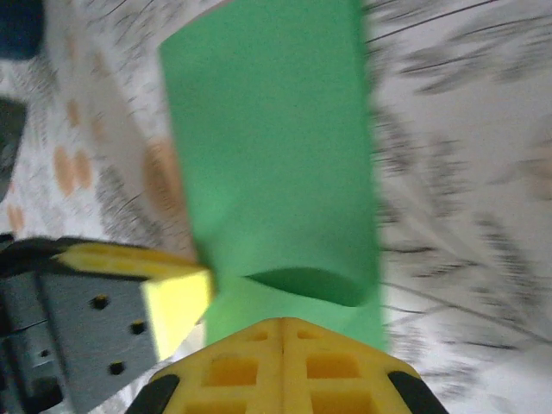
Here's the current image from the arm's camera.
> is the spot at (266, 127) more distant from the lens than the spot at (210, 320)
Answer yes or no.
no
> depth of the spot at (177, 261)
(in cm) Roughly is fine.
16
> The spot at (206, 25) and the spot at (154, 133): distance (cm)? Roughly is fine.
6
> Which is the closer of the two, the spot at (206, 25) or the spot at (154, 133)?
spot at (206, 25)
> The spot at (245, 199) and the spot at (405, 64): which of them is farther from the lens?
spot at (245, 199)
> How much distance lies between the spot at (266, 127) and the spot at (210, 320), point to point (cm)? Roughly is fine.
10
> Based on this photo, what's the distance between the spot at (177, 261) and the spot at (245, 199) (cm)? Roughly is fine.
5
